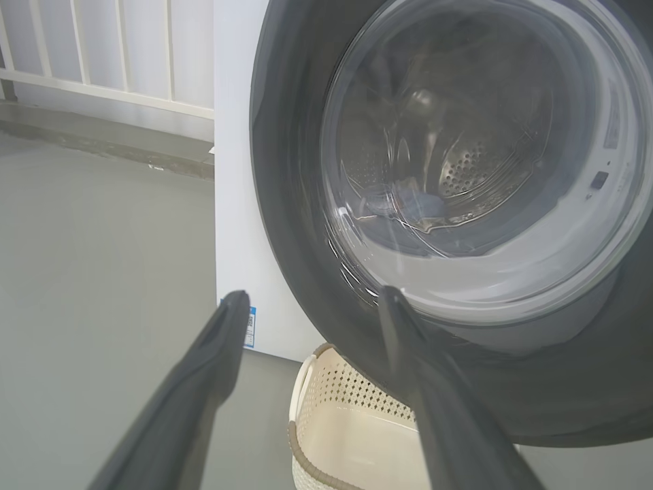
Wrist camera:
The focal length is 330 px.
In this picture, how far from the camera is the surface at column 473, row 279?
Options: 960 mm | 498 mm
498 mm
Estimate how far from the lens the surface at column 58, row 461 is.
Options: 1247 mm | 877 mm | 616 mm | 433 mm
433 mm
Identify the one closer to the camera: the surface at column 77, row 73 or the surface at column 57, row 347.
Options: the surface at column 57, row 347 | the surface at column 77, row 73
the surface at column 57, row 347
